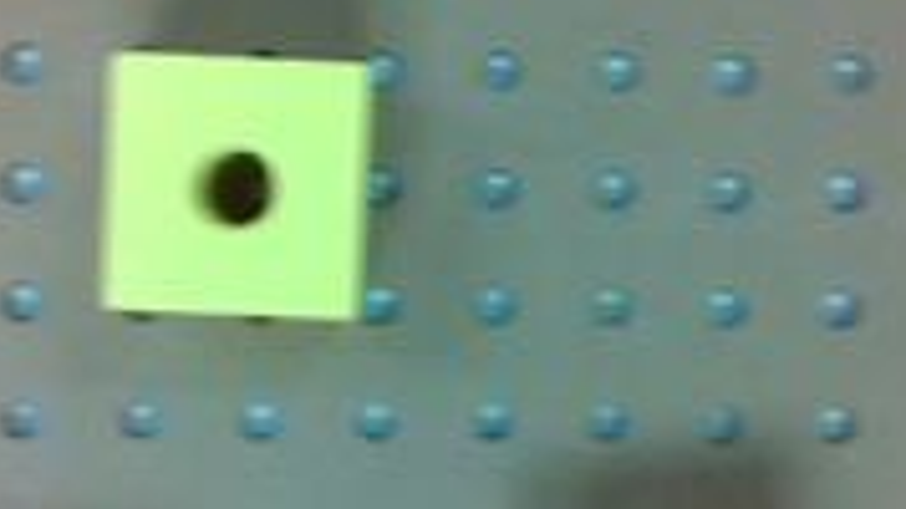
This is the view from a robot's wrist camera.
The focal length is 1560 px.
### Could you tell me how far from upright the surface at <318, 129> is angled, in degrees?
89°

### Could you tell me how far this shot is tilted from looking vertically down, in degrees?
2°

